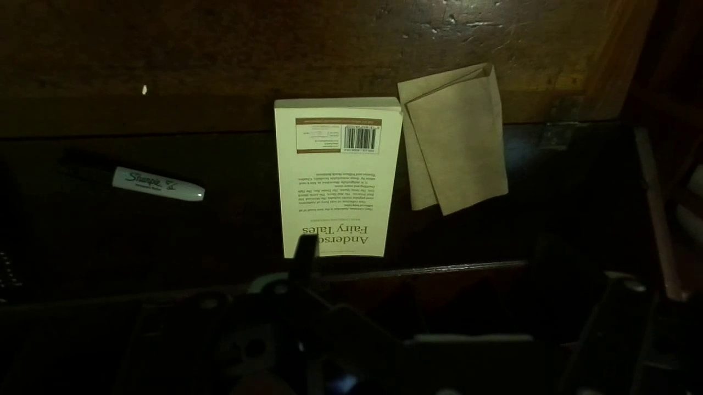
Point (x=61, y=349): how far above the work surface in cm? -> 3.4
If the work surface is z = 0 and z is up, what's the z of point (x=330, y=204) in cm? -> 2.6
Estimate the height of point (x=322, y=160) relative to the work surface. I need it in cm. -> 2.8
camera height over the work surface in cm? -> 40.9
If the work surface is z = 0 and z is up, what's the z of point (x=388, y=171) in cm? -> 3.3
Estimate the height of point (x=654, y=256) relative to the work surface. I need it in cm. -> 11.8
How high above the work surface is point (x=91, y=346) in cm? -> 3.4
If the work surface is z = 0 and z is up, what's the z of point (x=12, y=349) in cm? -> 2.8
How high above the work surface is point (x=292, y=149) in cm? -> 2.8
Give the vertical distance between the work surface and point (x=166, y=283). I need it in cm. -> 0.0
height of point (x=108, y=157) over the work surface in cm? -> 0.0
